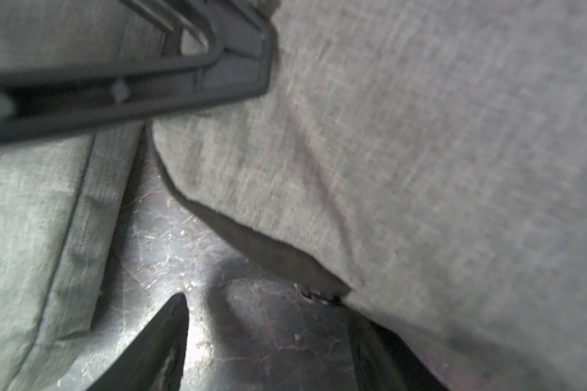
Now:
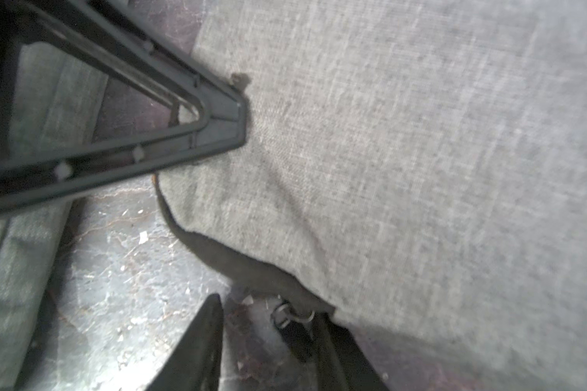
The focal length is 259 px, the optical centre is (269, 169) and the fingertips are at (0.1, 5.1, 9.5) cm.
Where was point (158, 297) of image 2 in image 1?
[218, 264]
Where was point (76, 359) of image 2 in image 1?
[140, 311]
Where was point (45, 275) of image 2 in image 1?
[111, 233]
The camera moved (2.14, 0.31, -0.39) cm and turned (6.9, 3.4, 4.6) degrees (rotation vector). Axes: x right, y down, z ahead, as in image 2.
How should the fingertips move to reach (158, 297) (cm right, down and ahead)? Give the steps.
In image 1: (218, 264)
Lens distortion: small
Corrected for the turn = (218, 264) rotated by (-6.9, -3.4, -4.6) degrees = (208, 308)
Parallax in x = 208 - 158 = 50 px
Pixels from centre = 208 - 269 = -61 px
Depth = (focal length * move right - pixels from centre * move ahead) / parallax = (259 * 2.14 - (-61) * (-0.39)) / 50 = (554.26 - 23.79) / 50 = 530.47 / 50 = 10.6 cm
Right of the camera: about -4.5 cm
Down from the camera: about 4.9 cm
Offset = (right, down, depth) - fingertips = (-4.5, 4.9, 10.6) - (0.1, 5.1, 9.5) = (-4.6, -0.2, 1.1) cm
Between the fingers? maybe
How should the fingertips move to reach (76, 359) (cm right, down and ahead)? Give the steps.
In image 1: (140, 311)
Lens distortion: small
Corrected for the turn = (140, 311) rotated by (-6.9, -3.4, -4.6) degrees = (123, 372)
Parallax in x = 123 - 76 = 47 px
Pixels from centre = 123 - 269 = -146 px
Depth = (focal length * move right - pixels from centre * move ahead) / parallax = (259 * 2.14 - (-146) * (-0.39)) / 47 = (554.26 - 56.94) / 47 = 497.32 / 47 = 10.6 cm
Right of the camera: about -7.9 cm
Down from the camera: about 7.3 cm
Offset = (right, down, depth) - fingertips = (-7.9, 7.3, 10.6) - (0.1, 5.1, 9.5) = (-8.0, 2.2, 1.1) cm
Between the fingers? no
